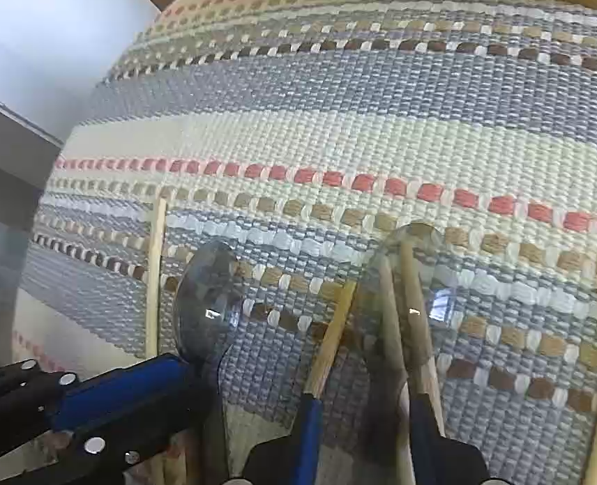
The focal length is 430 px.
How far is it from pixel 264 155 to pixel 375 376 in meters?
0.106

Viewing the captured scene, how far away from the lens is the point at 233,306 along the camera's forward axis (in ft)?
0.558

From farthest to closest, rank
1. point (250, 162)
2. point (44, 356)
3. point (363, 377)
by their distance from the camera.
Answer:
1. point (44, 356)
2. point (250, 162)
3. point (363, 377)

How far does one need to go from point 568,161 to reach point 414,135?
0.058 m

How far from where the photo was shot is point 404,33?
175 mm

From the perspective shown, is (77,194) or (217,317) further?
(77,194)

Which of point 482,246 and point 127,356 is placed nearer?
point 482,246

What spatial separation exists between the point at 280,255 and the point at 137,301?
82 mm

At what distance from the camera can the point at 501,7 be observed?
6.20 inches

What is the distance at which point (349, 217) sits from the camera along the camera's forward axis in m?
0.157

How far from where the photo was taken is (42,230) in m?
0.273

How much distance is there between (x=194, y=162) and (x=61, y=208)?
0.128 meters

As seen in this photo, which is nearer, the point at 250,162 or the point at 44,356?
the point at 250,162

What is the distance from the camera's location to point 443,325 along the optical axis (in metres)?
0.130

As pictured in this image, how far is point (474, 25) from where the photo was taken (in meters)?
0.160

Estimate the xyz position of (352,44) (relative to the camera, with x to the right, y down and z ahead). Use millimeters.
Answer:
(22, -94, 186)

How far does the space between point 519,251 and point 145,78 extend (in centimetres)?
24.8

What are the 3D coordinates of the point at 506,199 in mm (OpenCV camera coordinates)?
(69, -16, 132)

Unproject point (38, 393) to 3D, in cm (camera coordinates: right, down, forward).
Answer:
(-10.4, 5.3, 13.8)

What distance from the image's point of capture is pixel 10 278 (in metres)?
0.743

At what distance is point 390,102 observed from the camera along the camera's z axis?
6.54 inches

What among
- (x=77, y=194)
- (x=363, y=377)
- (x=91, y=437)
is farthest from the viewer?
(x=77, y=194)

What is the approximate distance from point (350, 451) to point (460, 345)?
0.052m
